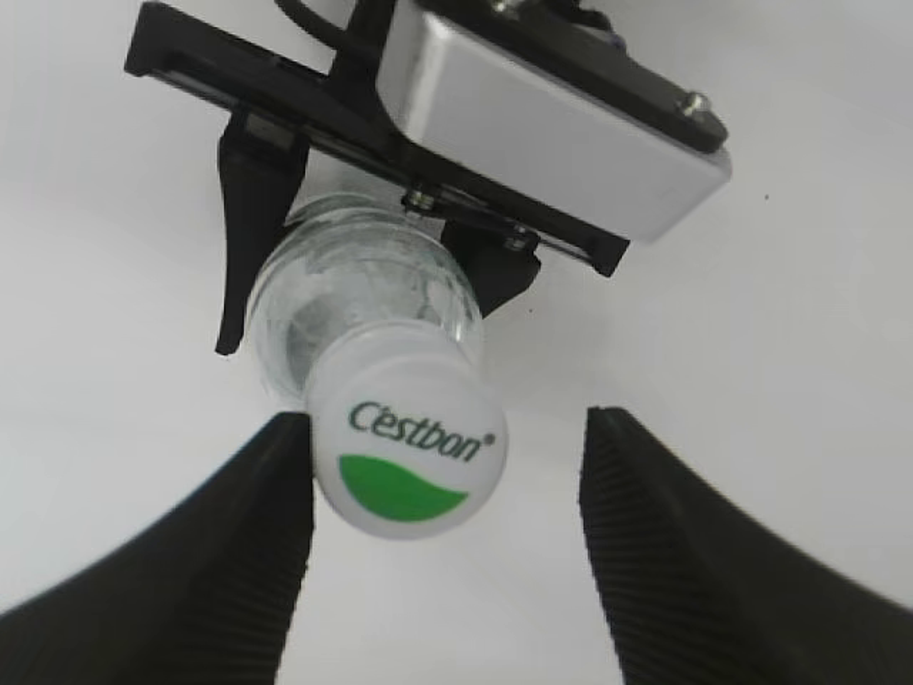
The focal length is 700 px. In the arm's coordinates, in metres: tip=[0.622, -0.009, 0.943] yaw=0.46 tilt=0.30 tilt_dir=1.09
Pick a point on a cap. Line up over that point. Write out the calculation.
Cap: at (405, 427)
Spot straight below the gripper: (453, 462)
Offset right in the picture ≈ -0.011 m
Offset up in the picture ≈ 0.016 m
Picture right, in the arm's axes = (cos(yaw), sin(yaw)) = (cos(0.46), sin(0.46)) = (0.896, 0.444)
Picture up, in the arm's axes = (-sin(yaw), cos(yaw)) = (-0.444, 0.896)
Move = offset right × picture right + offset up × picture up = -0.011 × (0.896, 0.444) + 0.016 × (-0.444, 0.896) = (-0.017, 0.009) m
New position = tip + move = (0.622, -0.009) + (-0.017, 0.009) = (0.605, 0.000) m
Distance to move = √((-0.017)² + 0.009²) = 0.019 m
Lined up before the move (within 0.02 m)? 0.019 < 0.02, so yes
